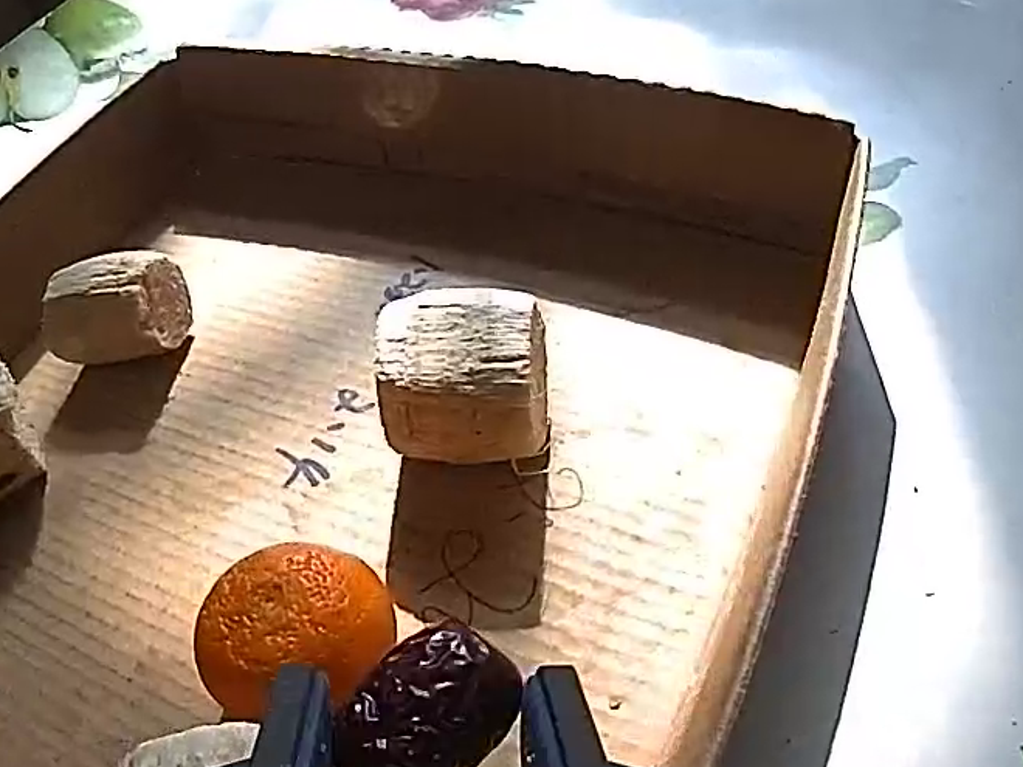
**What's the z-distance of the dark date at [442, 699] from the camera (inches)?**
4.6 in.

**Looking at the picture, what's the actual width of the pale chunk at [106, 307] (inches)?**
1.0 in.

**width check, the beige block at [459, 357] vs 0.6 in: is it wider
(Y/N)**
Y.

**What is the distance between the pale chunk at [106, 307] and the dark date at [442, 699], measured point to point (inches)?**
5.5 in.

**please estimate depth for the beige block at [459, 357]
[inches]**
6.7 in.

